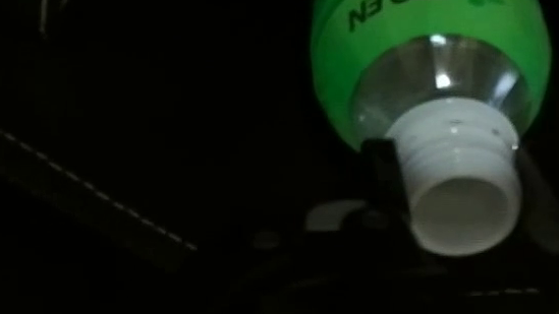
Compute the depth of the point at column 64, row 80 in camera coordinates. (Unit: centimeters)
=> Along the camera's viewing axis, the point at column 64, row 80 is 19.0 cm out.
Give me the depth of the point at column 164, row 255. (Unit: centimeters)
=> From the viewpoint of this photo, the point at column 164, row 255 is 18.2 cm away.
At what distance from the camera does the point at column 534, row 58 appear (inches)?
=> Along the camera's viewing axis, the point at column 534, row 58 is 6.9 in out.
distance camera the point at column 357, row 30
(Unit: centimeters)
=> Seen from the camera, the point at column 357, row 30 lies at a depth of 18.5 cm.
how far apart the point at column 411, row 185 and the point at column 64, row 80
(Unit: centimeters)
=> The straight-line distance between the point at column 411, row 185 and the point at column 64, row 80 is 9.1 cm.
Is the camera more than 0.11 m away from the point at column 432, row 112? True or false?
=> true
